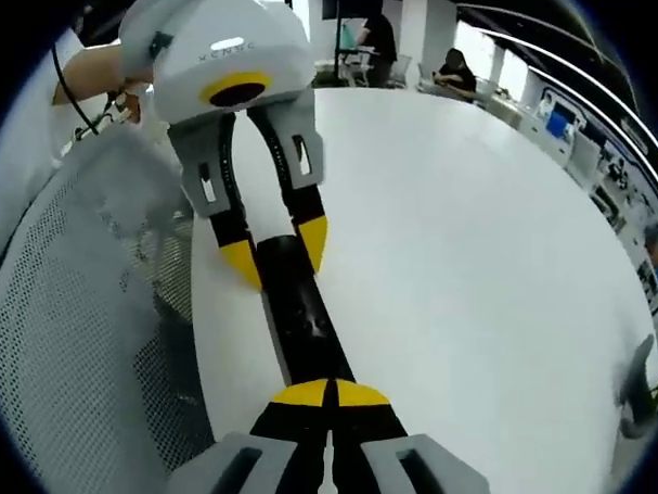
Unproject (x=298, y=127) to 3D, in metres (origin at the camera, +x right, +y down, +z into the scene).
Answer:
(-0.018, -0.074, 0.127)

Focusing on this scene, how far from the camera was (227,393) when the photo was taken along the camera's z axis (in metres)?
0.12

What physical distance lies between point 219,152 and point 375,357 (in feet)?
0.55

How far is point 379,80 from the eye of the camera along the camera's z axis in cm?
171.2

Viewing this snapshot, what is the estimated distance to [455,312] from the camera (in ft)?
0.52

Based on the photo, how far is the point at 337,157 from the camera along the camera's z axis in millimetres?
305

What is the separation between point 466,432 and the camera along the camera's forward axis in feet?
0.32

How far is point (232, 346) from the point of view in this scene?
14.2 centimetres

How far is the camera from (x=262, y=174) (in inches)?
11.01

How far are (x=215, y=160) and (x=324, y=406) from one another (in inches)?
5.68

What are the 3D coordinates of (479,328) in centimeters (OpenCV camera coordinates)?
(12.4, 6.4, 14.9)

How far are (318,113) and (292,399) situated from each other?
51.9 cm

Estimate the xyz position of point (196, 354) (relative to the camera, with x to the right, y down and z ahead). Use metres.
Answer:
(-0.099, 0.078, 0.136)

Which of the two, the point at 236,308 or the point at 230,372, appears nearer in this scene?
the point at 230,372

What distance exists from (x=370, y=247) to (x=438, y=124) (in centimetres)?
46.2

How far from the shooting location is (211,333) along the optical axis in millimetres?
147

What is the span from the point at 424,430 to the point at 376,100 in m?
0.72

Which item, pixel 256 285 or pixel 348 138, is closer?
pixel 256 285

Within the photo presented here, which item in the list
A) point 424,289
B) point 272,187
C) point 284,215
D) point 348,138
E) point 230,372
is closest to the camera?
point 230,372

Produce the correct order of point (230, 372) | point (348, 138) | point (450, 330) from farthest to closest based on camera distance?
point (348, 138) > point (450, 330) > point (230, 372)

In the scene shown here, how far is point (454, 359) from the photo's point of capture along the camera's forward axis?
134 millimetres
